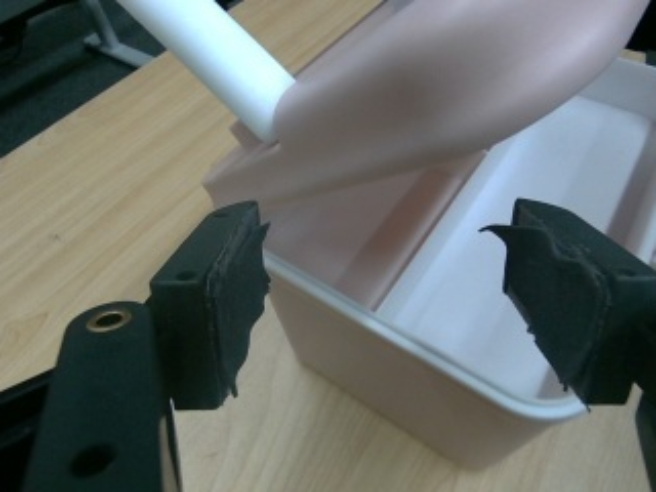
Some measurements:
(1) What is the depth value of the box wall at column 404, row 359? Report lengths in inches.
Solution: 7
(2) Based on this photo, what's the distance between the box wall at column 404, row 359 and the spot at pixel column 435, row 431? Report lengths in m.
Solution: 0.08
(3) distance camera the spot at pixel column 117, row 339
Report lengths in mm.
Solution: 68
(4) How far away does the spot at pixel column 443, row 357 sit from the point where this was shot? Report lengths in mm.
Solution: 152
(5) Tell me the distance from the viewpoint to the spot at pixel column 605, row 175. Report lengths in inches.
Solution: 9
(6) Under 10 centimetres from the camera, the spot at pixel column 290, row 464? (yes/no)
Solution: no
